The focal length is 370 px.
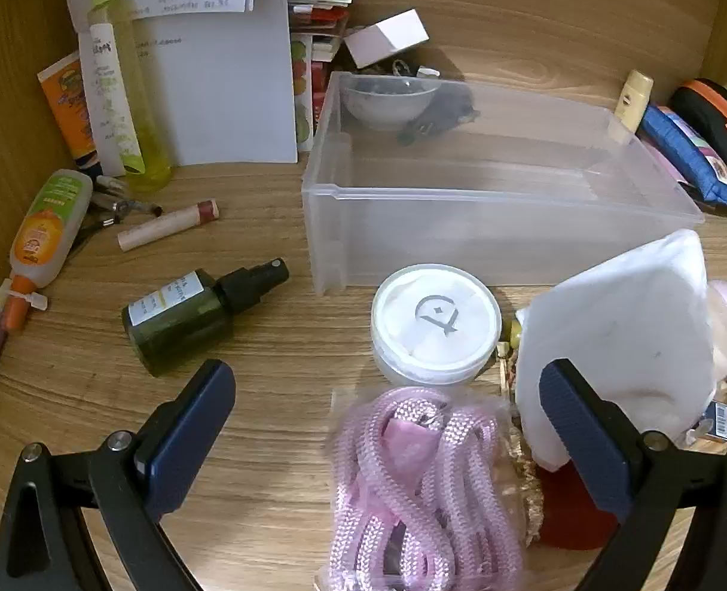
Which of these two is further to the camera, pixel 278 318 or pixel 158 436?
pixel 278 318

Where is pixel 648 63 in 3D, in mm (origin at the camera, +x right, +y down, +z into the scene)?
(370, -294, 298)

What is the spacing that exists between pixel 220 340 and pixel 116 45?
217 millimetres

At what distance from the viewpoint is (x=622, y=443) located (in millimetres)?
62

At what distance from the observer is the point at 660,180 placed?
20.5 cm

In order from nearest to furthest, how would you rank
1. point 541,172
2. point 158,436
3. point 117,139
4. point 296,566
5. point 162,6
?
point 158,436
point 296,566
point 162,6
point 117,139
point 541,172

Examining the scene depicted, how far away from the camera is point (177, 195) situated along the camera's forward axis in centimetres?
27.0

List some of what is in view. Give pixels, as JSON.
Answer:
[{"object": "bagged pink rope", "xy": [418, 506]}]

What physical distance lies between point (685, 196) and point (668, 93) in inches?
12.66

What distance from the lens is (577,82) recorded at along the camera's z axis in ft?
1.112

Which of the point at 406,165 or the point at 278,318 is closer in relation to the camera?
the point at 278,318

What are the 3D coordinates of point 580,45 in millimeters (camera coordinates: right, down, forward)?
(252, -287, 299)

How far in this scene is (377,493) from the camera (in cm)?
13.2

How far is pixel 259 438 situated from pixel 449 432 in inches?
3.47

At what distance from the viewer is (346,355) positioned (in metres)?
0.192

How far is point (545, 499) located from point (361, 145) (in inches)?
10.95

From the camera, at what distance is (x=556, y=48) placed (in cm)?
30.7

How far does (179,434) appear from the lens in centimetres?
7.4
